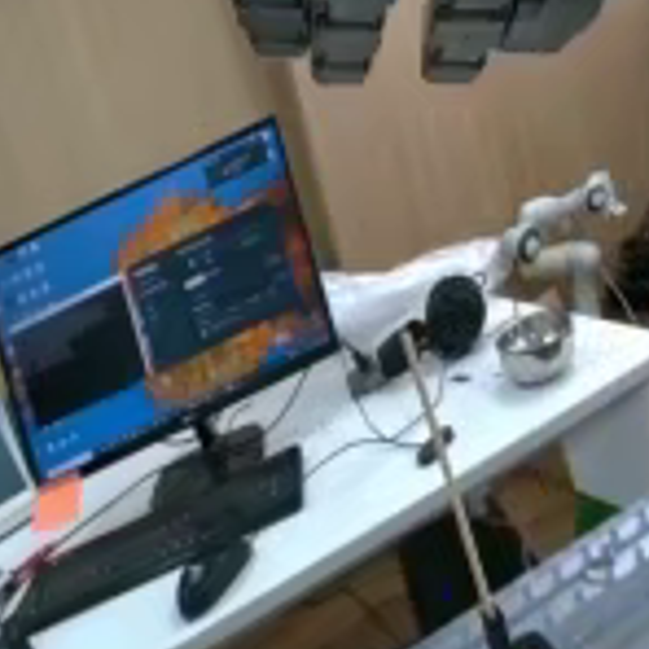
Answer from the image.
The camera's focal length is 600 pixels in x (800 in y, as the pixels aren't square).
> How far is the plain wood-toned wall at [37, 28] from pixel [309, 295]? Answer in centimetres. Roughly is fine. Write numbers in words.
two hundred ten centimetres
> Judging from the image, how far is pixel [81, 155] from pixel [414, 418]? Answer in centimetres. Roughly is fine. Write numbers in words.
two hundred fifteen centimetres
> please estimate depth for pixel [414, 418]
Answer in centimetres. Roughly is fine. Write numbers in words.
ninety-one centimetres
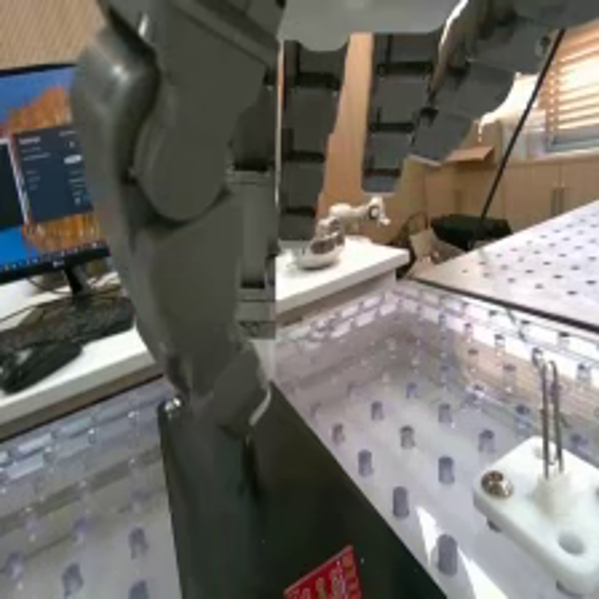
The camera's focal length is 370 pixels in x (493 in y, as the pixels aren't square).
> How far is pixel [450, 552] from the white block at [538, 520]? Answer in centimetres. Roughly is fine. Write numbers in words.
three centimetres
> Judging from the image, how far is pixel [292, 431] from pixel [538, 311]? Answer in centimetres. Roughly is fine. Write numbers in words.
twenty centimetres
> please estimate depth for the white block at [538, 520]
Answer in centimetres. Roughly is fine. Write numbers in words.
twelve centimetres
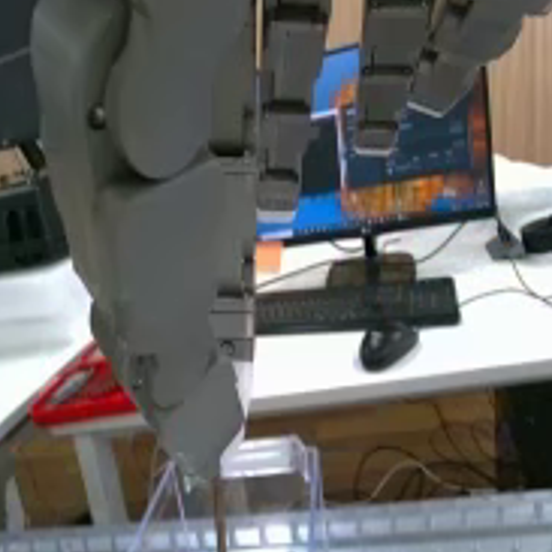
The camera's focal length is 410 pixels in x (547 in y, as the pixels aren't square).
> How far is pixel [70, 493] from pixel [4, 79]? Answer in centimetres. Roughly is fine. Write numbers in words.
one hundred forty-four centimetres
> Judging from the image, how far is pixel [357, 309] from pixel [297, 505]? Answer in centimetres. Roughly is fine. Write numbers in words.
fifty-two centimetres
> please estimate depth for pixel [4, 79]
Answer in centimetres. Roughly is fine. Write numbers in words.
one hundred four centimetres
